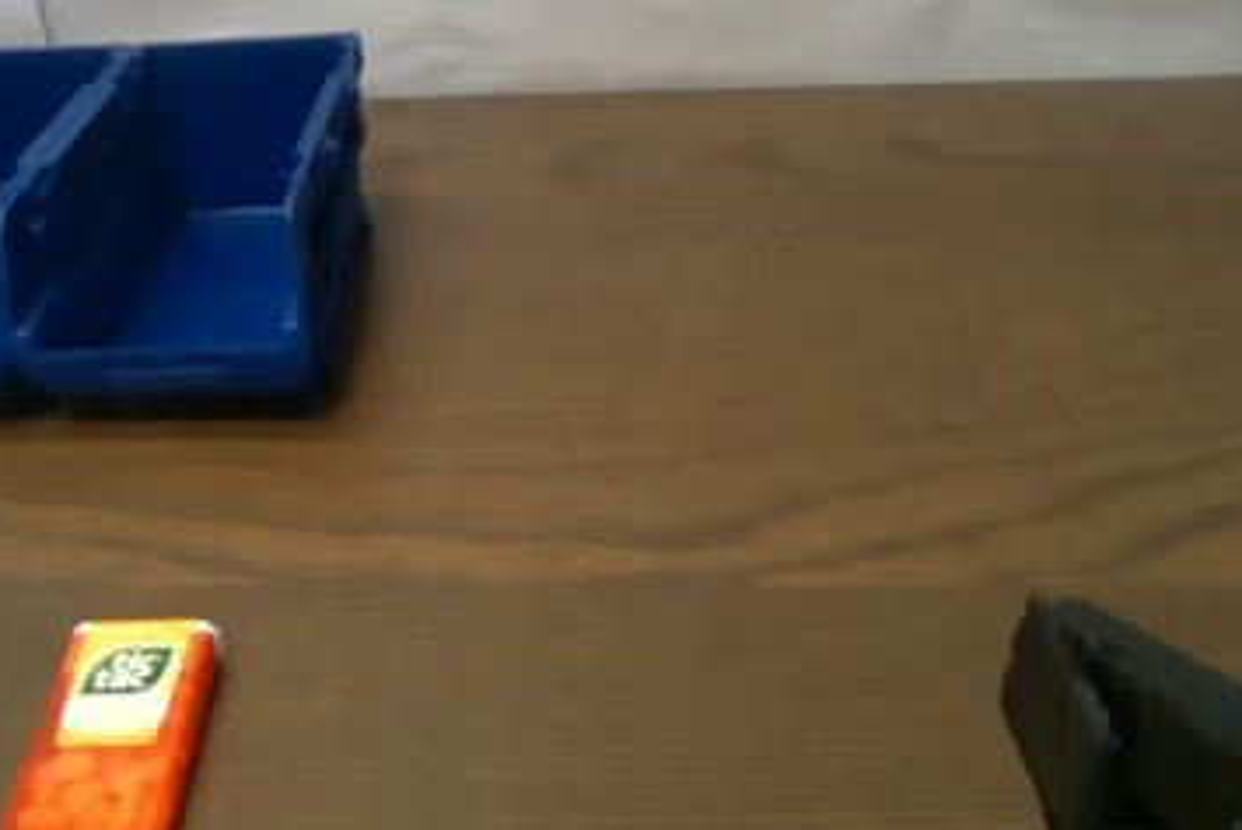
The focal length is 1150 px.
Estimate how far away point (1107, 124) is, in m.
0.547
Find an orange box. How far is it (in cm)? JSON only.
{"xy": [92, 814], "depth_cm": 25.5}
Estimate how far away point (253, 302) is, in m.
0.435
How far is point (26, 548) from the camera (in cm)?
34.2
